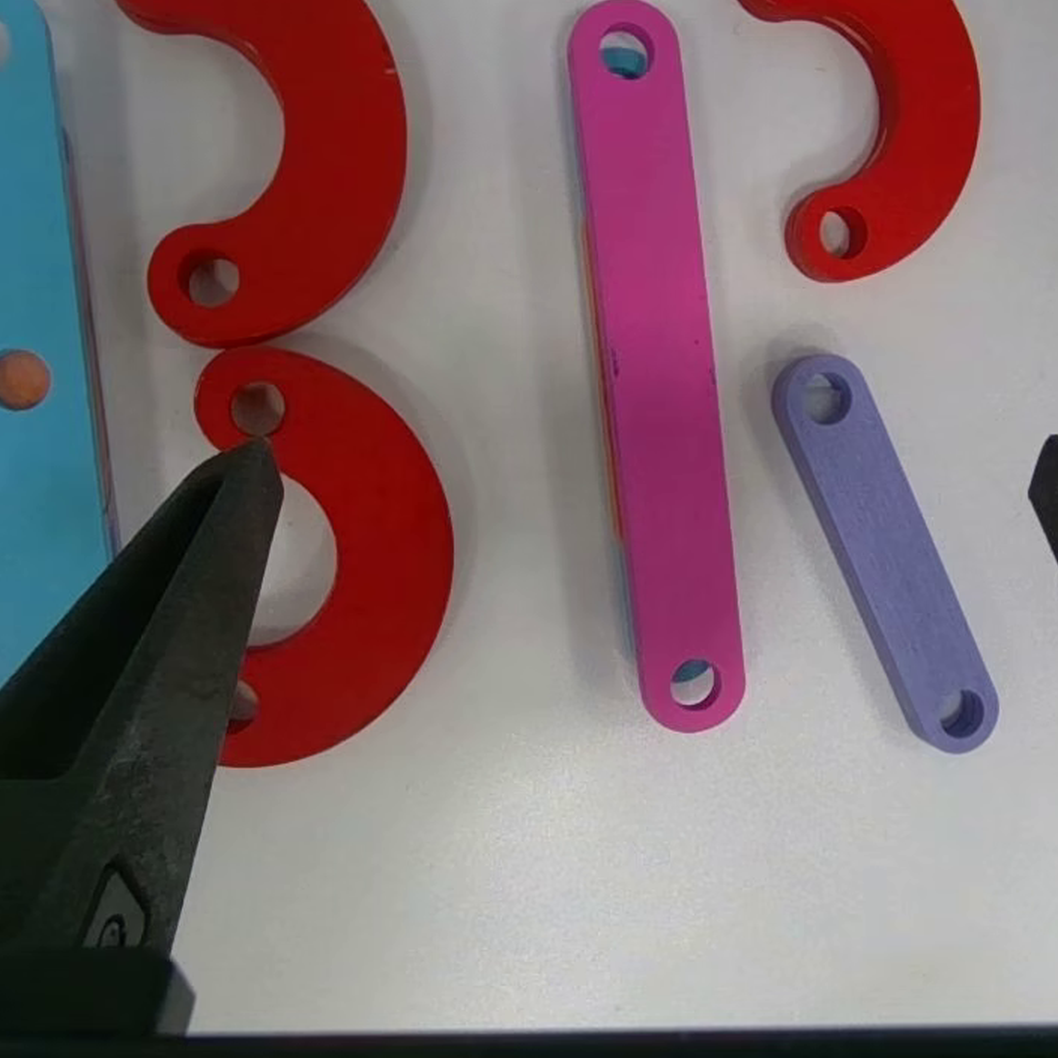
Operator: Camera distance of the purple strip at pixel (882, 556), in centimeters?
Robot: I'd estimate 19.1 cm.
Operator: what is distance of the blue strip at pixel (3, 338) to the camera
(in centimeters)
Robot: Somewhere near 14.8 cm.
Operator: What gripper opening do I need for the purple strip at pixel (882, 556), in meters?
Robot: Around 0.019 m, I'd say.
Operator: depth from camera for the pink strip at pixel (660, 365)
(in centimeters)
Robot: Roughly 17.7 cm from the viewpoint.
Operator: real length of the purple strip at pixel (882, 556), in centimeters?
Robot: I make the purple strip at pixel (882, 556) about 8.8 cm.
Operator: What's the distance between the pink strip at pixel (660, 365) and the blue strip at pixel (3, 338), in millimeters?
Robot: Around 107 mm, point to point.
